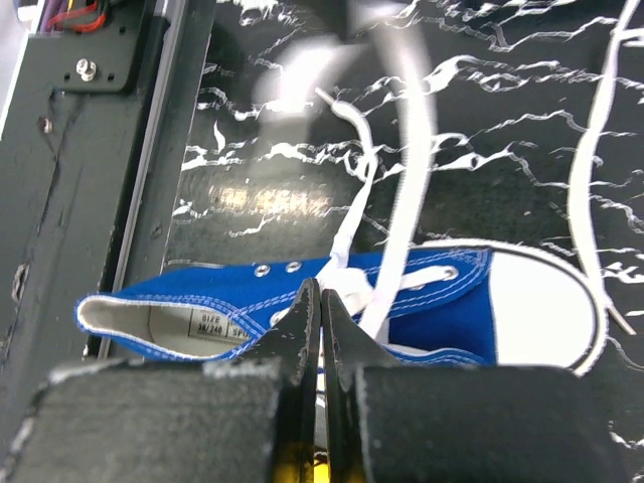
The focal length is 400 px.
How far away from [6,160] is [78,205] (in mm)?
80

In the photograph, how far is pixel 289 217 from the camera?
10.25 inches

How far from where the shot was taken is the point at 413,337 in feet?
0.624

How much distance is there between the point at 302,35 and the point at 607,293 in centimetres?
25.8

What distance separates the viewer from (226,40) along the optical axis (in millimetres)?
295

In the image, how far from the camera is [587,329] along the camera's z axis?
18.0 cm

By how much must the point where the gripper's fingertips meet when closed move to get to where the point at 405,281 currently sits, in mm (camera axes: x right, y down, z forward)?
(39, -2, 39)

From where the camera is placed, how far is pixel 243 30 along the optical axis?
294 millimetres

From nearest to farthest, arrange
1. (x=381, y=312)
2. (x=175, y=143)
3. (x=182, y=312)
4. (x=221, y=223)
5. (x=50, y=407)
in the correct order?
1. (x=50, y=407)
2. (x=381, y=312)
3. (x=182, y=312)
4. (x=221, y=223)
5. (x=175, y=143)

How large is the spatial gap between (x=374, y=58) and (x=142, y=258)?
22.0 centimetres

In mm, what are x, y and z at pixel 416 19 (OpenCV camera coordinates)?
(62, -155, 268)

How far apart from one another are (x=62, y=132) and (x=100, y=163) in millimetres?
45

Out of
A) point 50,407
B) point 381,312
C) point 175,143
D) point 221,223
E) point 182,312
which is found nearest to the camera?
point 50,407

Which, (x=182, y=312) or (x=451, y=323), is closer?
(x=451, y=323)

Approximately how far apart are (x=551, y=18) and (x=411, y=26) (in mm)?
89

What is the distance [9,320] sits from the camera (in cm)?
28.2

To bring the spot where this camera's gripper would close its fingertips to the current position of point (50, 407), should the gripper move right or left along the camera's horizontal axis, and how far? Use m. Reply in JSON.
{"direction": "left", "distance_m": 0.021}

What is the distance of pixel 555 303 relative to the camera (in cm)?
18.4

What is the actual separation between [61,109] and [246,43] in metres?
0.156

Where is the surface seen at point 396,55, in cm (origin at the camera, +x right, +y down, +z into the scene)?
(4.8, -12.9, 26.6)

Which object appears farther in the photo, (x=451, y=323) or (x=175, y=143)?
(x=175, y=143)

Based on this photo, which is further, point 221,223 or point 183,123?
point 183,123

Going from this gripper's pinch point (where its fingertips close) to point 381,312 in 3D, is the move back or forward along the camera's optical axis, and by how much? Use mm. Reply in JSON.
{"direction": "forward", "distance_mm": 30}

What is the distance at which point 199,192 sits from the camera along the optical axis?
27.7 cm

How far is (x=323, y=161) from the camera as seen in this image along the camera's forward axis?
263mm

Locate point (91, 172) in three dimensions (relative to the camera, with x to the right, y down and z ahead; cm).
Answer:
(-17.7, -5.5, 29.5)

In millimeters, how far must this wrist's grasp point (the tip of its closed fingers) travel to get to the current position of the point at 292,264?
70
